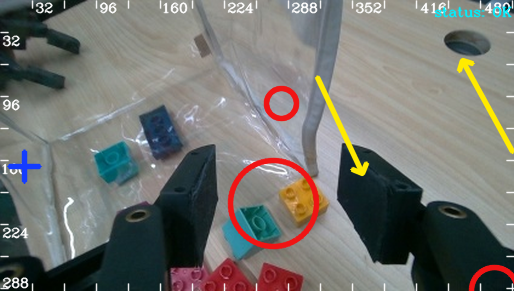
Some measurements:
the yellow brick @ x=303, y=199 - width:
1.2 inches.
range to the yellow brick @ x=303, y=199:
8.8 inches.
